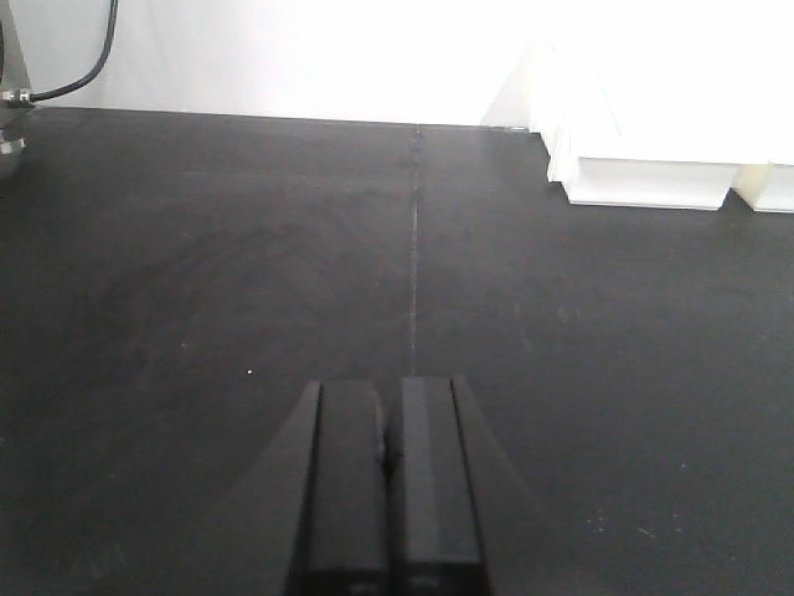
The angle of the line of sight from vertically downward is 55°.
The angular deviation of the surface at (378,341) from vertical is 90°.
